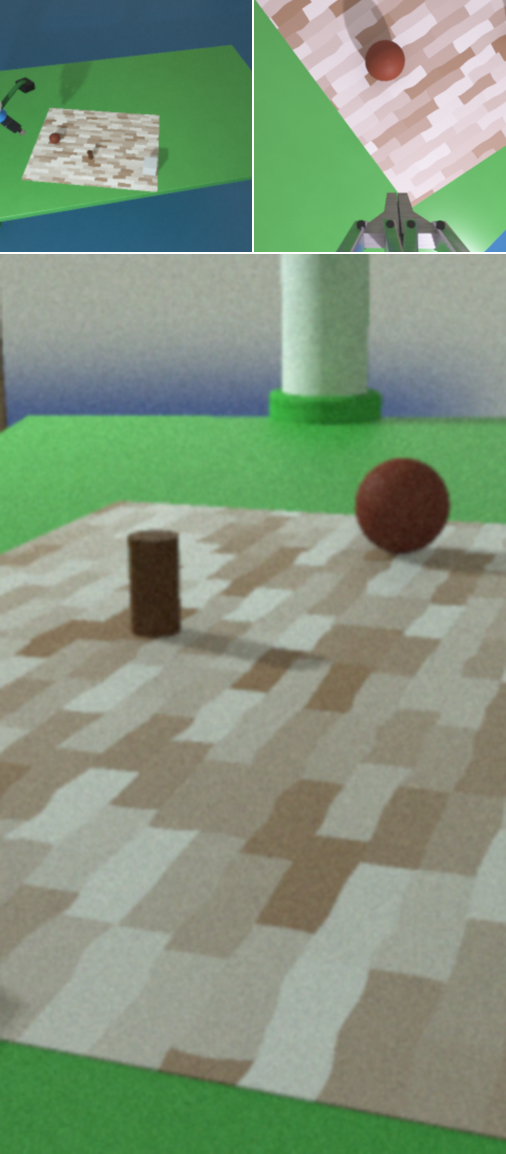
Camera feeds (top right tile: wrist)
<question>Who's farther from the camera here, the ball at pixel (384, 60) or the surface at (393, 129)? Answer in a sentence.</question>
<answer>Of the two, the ball at pixel (384, 60) and the surface at (393, 129), the farther is the surface at (393, 129).</answer>
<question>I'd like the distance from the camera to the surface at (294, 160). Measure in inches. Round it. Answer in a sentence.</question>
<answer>Relative to the camera, the surface at (294, 160) sits at a depth of 11 inches.</answer>
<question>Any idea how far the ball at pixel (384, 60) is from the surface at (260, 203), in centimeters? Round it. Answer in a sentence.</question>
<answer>The estimated distance from the surface at (260, 203) to the ball at pixel (384, 60) is 23 centimeters.</answer>
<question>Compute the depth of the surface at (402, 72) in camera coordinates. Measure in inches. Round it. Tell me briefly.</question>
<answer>The surface at (402, 72) sits 11 inches from the camera.</answer>
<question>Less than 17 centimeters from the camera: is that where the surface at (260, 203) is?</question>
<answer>No</answer>
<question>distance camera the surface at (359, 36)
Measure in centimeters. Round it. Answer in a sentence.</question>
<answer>From the viewpoint of this photo, the surface at (359, 36) is 26 centimeters away.</answer>
